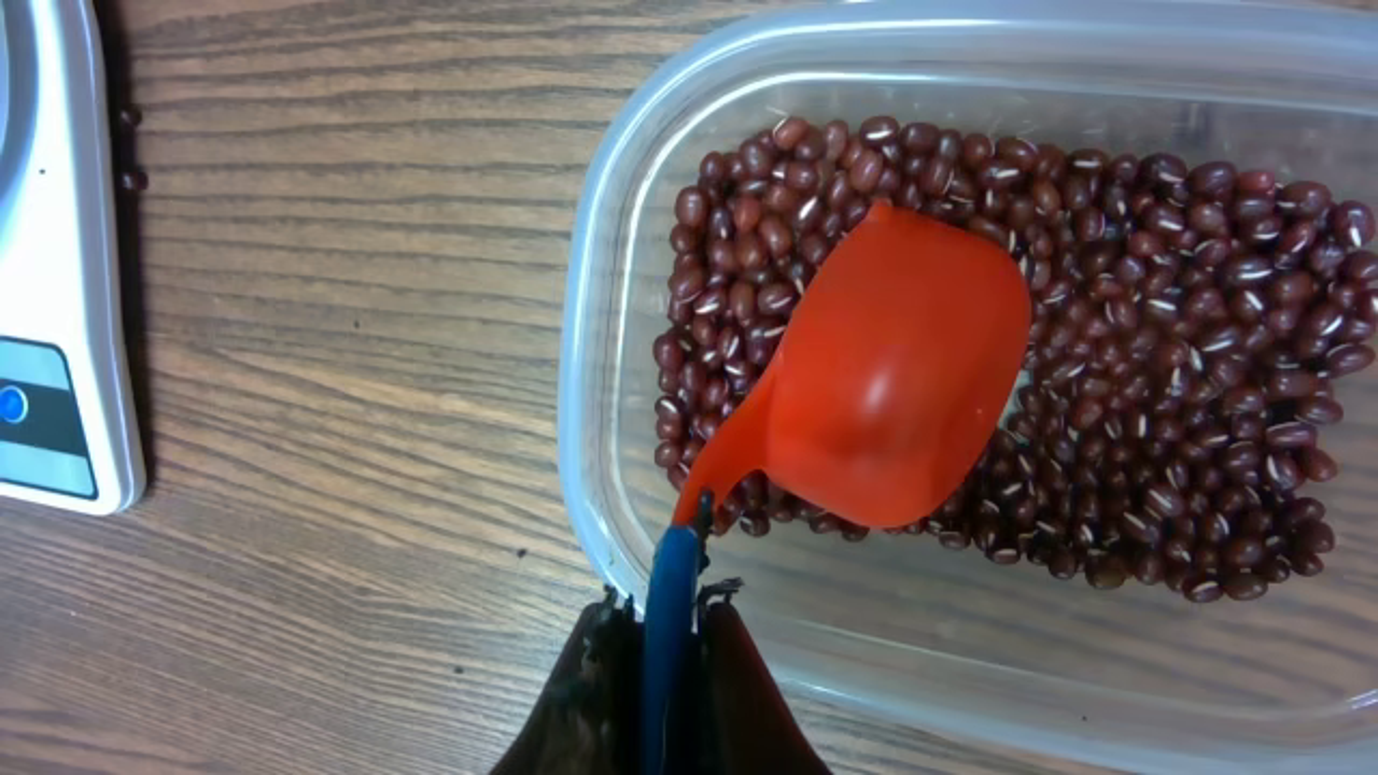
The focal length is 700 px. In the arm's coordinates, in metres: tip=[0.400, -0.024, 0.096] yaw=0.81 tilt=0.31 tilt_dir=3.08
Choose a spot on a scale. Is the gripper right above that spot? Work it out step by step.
Scale: at (69, 431)
Going straight down, the gripper lands at: (761, 440)
Offset right in the image ≈ -0.225 m
Offset up in the image ≈ -0.007 m
Image right, in the arm's axes = (cos(yaw), sin(yaw)) = (cos(0.81), sin(0.81)) = (0.689, 0.724)
Image up, in the arm's axes = (-sin(yaw), cos(yaw)) = (-0.724, 0.689)
Move = offset right * image right + offset up * image up = -0.225 * (0.689, 0.724) + (-0.007) * (-0.724, 0.689) = (-0.150, -0.168) m
Goal = tip + move = (0.400, -0.024) + (-0.150, -0.168) = (0.250, -0.192) m
Distance to move = sqrt((-0.150)^2 + (-0.168)^2) = 0.225 m
Lined up (within 0.02 m)? 0.225 >= 0.02, so no
